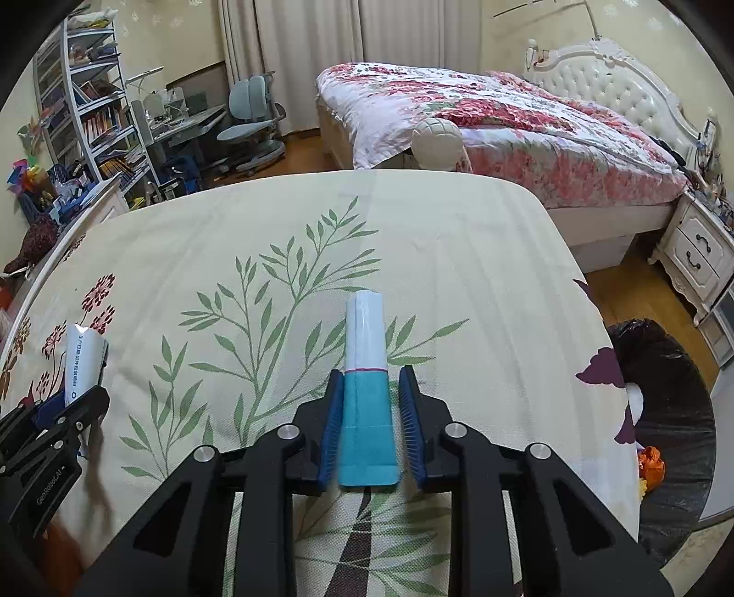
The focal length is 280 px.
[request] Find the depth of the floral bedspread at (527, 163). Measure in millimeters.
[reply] Looks like 490 mm.
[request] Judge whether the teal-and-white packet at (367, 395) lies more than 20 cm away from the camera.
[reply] No.
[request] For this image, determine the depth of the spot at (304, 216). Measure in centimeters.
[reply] The camera is 21.8 cm from the spot at (304, 216).
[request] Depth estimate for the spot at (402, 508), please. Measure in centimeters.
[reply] It's about 9.0 cm away.
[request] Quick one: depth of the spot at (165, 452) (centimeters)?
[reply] 10.1 cm or so.
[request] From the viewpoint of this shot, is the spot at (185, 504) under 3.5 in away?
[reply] Yes.
